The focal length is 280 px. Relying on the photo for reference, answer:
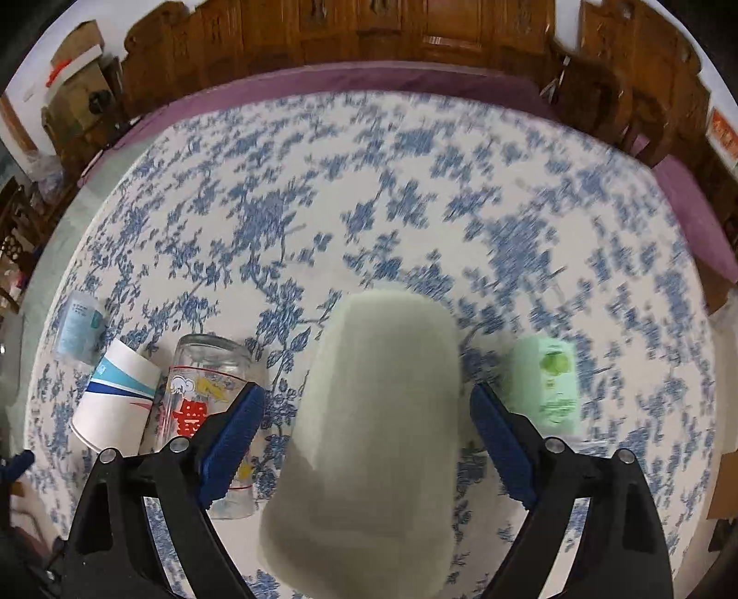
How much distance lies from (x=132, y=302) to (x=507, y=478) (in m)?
0.342

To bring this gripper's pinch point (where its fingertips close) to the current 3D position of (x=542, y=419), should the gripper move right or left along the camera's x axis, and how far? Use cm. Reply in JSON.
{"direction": "right", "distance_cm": 8.3}

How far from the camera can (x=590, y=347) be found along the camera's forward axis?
170 mm

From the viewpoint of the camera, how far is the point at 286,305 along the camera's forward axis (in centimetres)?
20.8

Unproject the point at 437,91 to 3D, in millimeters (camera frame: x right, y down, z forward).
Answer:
(182, -575, 561)

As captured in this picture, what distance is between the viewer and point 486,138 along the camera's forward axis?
28.0cm

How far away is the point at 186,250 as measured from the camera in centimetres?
24.4

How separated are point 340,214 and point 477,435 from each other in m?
0.205

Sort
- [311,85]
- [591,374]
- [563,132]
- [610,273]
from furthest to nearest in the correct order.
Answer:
[311,85], [563,132], [610,273], [591,374]

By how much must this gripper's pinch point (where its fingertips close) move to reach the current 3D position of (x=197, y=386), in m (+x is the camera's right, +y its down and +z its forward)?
(-0.094, 0.005, 0.002)

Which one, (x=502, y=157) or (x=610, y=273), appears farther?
(x=502, y=157)

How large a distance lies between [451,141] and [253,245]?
0.247 metres

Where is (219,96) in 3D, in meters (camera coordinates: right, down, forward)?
(-0.561, -0.814, 0.738)

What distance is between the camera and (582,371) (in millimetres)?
164

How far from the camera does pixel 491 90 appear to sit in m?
0.561

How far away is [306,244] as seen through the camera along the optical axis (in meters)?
0.229

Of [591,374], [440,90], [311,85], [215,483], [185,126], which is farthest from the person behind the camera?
[311,85]

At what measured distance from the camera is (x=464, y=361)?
0.179m

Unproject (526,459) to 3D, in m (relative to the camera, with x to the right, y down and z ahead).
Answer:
(0.046, 0.043, 0.065)

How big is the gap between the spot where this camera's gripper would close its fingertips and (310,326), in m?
0.085

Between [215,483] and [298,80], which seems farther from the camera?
[298,80]

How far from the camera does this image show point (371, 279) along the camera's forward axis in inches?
8.24

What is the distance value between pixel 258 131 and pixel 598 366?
1.589 feet

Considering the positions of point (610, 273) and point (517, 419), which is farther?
point (610, 273)

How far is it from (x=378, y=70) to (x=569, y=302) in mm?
882

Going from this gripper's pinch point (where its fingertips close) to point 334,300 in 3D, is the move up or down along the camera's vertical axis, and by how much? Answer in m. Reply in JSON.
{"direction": "up", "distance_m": 0.044}

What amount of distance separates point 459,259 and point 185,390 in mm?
208
